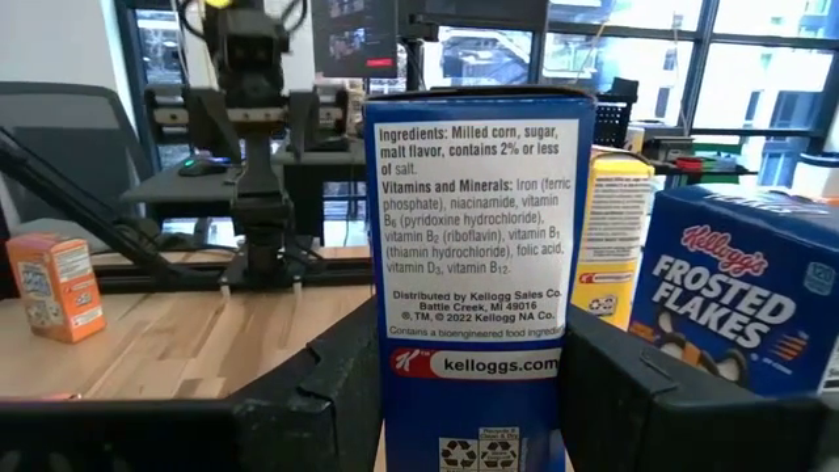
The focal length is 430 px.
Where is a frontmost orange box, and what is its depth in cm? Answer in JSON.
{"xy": [47, 256], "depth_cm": 47.6}
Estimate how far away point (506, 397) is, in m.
0.085
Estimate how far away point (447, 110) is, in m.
0.071
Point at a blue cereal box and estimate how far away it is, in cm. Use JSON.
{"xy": [479, 151], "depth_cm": 7.2}
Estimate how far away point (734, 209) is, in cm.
13.3
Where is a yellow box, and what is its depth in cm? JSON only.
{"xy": [619, 196], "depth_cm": 23.0}
